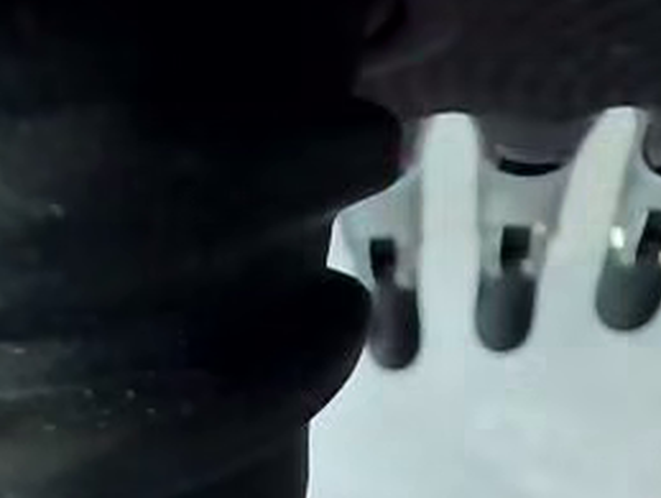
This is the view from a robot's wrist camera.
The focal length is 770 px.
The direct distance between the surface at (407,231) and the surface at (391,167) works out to 9.8 cm.
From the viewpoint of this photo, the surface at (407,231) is 17.0 cm away.
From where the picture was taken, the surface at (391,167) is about 7.3 cm away.
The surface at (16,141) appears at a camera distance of 5.4 cm.
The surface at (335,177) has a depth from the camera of 6.7 cm.
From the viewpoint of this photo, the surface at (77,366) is 5.8 cm away.
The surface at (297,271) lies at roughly 6.7 cm from the camera.
